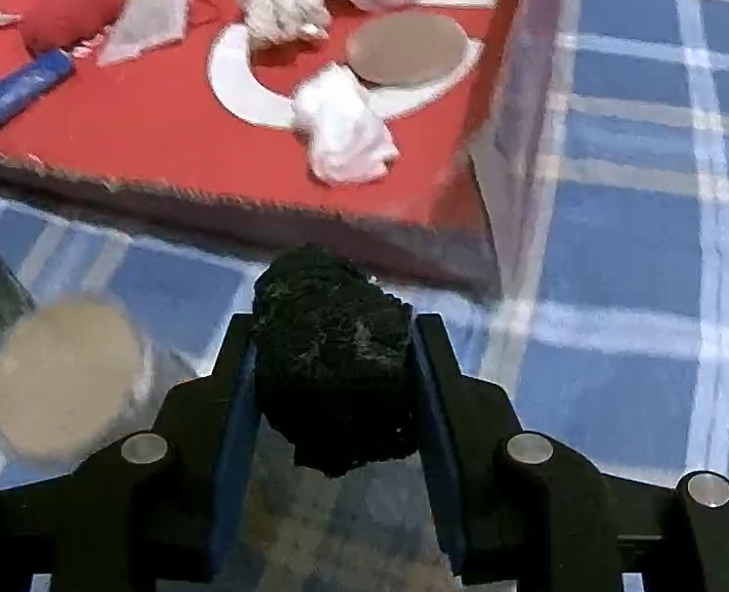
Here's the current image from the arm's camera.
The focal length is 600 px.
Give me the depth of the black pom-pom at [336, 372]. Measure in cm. 10.7 cm
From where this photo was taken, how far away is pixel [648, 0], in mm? 265 mm
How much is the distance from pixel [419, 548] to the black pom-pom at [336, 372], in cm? 7.1 cm
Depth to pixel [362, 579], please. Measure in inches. 5.8 in
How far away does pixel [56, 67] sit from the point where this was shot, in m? 0.296 m
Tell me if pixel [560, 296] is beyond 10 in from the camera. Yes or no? No
